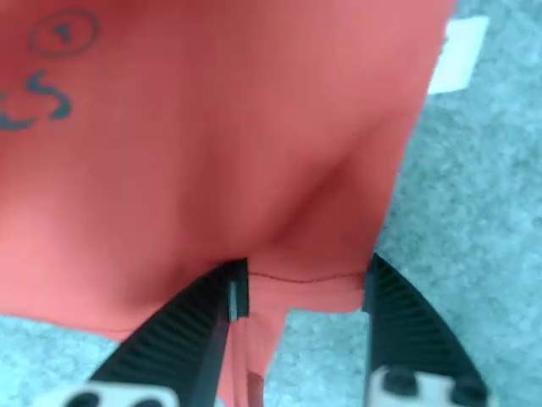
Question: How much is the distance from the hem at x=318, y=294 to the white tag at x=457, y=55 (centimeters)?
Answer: approximately 8.2 cm

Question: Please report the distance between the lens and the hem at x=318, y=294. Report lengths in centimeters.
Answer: approximately 12.5 cm

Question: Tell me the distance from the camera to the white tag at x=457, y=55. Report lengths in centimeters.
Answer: approximately 10.8 cm

